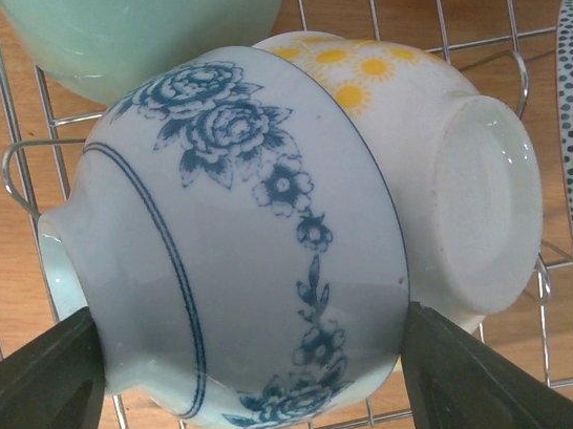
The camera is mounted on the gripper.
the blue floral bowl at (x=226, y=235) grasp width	2.6 inches.
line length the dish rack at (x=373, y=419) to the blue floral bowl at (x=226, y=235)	7.9 inches.
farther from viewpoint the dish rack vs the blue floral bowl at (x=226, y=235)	The dish rack.
